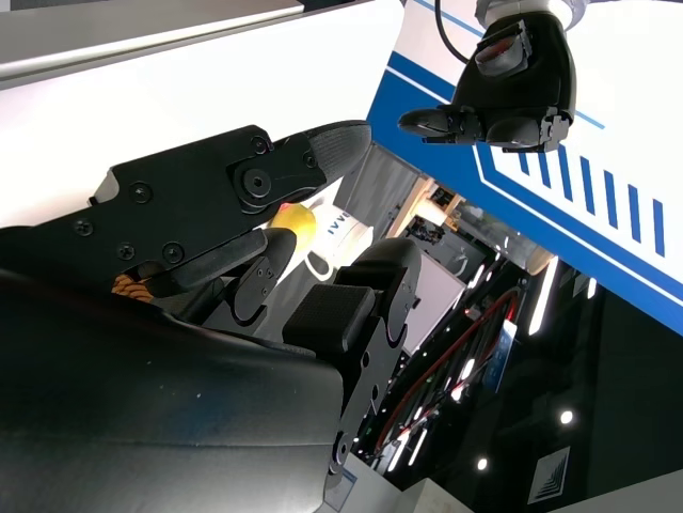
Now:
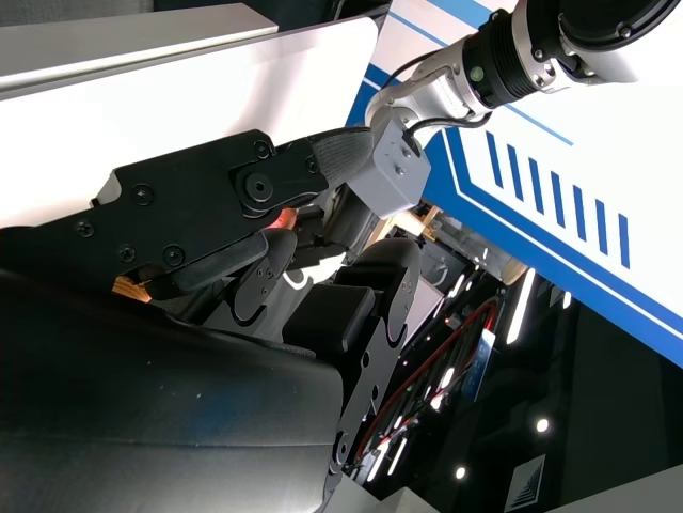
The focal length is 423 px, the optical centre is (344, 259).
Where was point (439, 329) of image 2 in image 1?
[458, 320]
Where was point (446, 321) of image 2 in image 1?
[466, 312]
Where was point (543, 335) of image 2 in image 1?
[567, 325]
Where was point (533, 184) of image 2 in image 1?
[561, 170]
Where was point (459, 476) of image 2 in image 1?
[481, 467]
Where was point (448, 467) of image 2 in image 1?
[470, 458]
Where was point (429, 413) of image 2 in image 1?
[449, 404]
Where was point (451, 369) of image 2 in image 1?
[472, 360]
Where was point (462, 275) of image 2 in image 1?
[482, 265]
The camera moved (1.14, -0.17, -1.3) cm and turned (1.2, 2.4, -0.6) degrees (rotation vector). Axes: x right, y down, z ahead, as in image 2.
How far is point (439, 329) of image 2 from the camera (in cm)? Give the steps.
Match in image 1: (458, 320)
Lens distortion: small
With the camera's turn undone = (458, 320) rotated by (-1.2, -2.4, 0.6) degrees = (439, 329)
Parallax in x = 439 - 439 = 0 px, too small to triangulate
Estimated depth ≈ 466.5 cm
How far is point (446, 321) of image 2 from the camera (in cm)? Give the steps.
Match in image 1: (466, 312)
Lens distortion: small
With the camera's turn undone = (466, 312) rotated by (-1.2, -2.4, 0.6) degrees = (447, 322)
Parallax in x = 447 - 446 = 1 px, too small to triangulate
Estimated depth ≈ 467.0 cm
